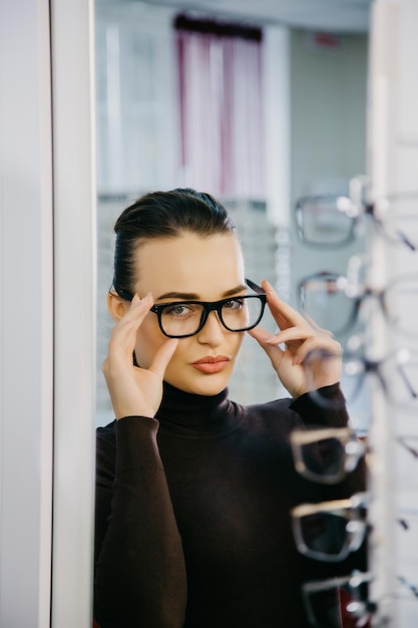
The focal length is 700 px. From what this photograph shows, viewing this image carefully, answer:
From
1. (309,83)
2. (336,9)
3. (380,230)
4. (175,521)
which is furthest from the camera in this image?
(309,83)

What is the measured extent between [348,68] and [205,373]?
2.27m

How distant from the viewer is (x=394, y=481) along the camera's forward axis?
605mm

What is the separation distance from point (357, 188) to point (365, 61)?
214 cm

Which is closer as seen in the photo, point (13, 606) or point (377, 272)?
point (377, 272)

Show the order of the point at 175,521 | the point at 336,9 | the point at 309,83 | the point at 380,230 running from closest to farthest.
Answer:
the point at 380,230 → the point at 175,521 → the point at 336,9 → the point at 309,83

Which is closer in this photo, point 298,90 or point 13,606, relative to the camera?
point 13,606

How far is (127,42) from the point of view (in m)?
3.43

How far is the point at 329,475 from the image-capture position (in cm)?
79

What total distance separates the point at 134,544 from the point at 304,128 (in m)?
2.64

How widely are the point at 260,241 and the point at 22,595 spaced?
1.90 ft

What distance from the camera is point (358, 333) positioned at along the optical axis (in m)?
0.69

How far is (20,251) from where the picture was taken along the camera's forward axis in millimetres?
821

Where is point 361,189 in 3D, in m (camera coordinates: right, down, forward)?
(0.13, -0.11, 0.61)

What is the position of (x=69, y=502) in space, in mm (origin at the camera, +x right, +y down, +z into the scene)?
(-164, 221, 824)

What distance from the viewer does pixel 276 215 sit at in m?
3.20

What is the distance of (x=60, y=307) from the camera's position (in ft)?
2.69

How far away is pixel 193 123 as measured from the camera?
139 inches

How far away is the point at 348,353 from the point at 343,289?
0.18ft

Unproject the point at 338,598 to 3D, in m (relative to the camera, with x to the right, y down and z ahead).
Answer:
(0.15, 0.33, 0.83)

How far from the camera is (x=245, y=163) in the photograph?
3.52m

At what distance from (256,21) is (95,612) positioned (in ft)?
10.3

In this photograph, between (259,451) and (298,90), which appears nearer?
(259,451)
